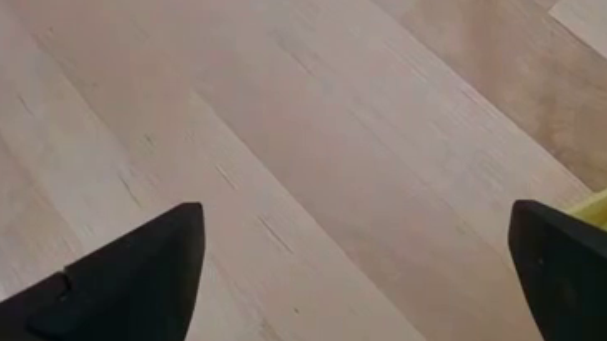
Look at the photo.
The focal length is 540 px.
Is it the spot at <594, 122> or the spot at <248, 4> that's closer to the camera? The spot at <594, 122>
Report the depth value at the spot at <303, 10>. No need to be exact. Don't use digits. Twenty-six centimetres
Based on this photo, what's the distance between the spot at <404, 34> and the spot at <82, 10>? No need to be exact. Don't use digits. Eighteen centimetres
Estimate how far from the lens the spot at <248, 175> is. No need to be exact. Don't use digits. Twenty-six centimetres
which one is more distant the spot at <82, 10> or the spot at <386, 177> The spot at <82, 10>
